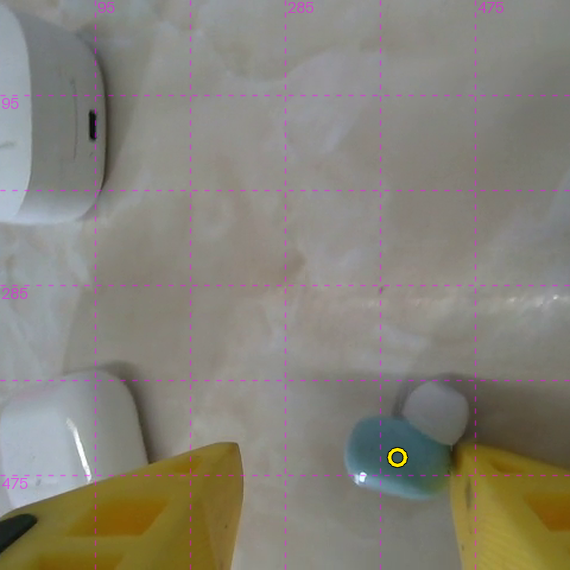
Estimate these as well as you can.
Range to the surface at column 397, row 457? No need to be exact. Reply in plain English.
Looking through the camera, the surface at column 397, row 457 is about 3 in away.

